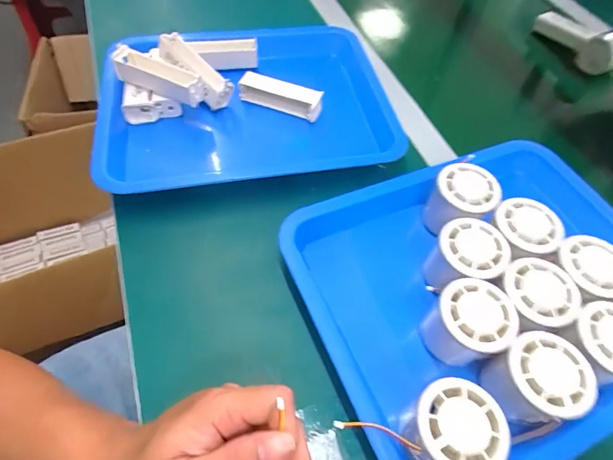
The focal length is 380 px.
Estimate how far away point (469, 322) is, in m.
0.281
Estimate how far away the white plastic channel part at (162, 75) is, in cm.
44.8
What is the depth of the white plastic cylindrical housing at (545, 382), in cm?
28.3
